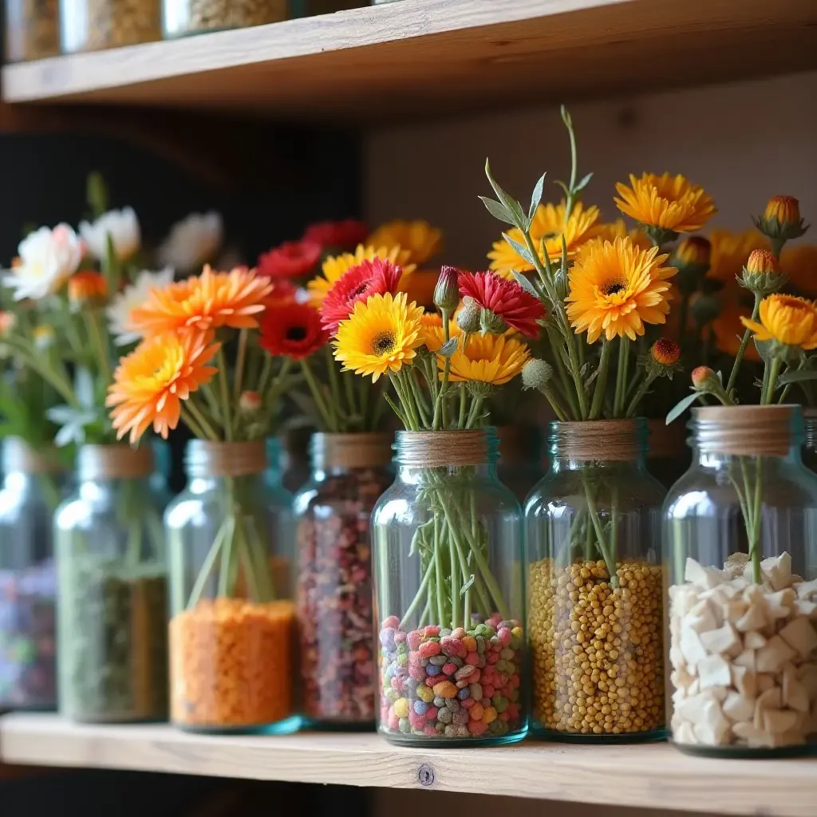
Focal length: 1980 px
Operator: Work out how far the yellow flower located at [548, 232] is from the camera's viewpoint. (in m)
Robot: 1.109 m.
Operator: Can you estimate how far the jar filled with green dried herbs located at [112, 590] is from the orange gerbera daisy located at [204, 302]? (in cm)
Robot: 19.9 cm.
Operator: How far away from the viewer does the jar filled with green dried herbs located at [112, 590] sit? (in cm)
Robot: 120.1 cm.
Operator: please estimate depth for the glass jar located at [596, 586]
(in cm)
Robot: 104.8 cm.
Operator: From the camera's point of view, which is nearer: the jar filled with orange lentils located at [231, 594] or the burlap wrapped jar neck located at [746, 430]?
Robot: The burlap wrapped jar neck.
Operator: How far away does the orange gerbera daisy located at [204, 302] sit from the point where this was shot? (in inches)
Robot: 44.1 in.
